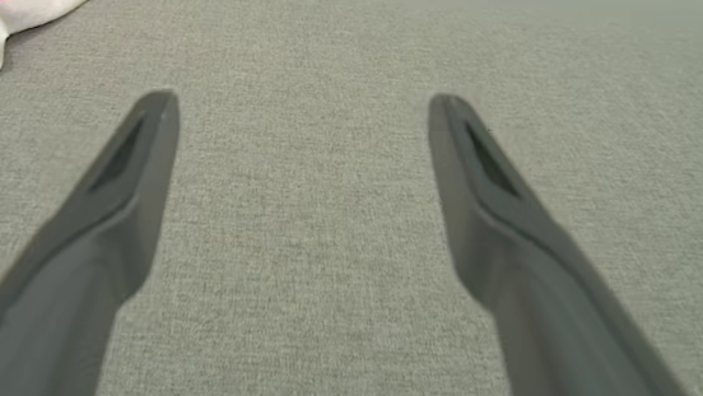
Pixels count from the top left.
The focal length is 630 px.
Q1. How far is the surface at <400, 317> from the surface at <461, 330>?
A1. 0.9 inches

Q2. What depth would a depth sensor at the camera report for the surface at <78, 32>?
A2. 13.6 inches

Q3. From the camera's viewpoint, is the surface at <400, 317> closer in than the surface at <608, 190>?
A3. Yes

